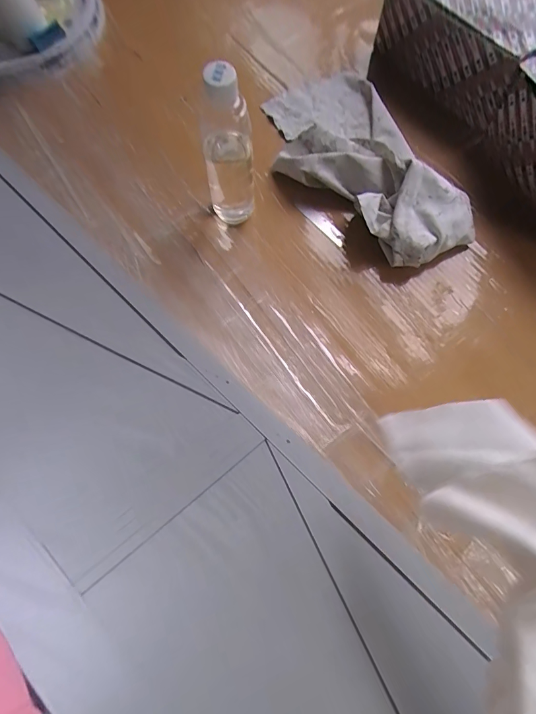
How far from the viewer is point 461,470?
0.843 ft

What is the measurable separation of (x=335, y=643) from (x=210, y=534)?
0.420 feet

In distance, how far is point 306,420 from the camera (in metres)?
0.45

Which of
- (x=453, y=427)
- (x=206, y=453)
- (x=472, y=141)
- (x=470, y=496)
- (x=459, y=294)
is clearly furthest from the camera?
(x=472, y=141)

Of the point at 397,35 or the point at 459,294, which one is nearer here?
the point at 459,294

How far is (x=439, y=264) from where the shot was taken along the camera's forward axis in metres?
0.53

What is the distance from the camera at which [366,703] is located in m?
0.28

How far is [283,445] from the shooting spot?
0.42 m

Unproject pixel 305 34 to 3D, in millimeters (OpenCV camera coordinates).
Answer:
(62, -527, 628)

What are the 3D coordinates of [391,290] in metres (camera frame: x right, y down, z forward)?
(0.163, -0.088, 0.507)

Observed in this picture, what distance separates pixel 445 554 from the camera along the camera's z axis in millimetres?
408

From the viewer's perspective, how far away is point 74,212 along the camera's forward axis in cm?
55.1

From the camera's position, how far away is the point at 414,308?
48.9 cm

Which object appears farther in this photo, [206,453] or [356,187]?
[356,187]

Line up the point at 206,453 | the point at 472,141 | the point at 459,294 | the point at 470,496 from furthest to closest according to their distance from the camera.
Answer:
1. the point at 472,141
2. the point at 459,294
3. the point at 206,453
4. the point at 470,496

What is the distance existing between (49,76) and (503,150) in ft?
2.19

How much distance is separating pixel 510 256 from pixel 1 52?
0.83 metres

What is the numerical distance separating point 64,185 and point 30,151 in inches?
4.30

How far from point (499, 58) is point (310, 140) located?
25.4cm

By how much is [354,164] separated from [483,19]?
0.25 meters

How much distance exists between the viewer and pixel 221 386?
0.44m

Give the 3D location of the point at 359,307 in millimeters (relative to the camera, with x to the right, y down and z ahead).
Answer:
(117, -63, 493)

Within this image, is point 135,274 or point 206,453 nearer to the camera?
point 206,453
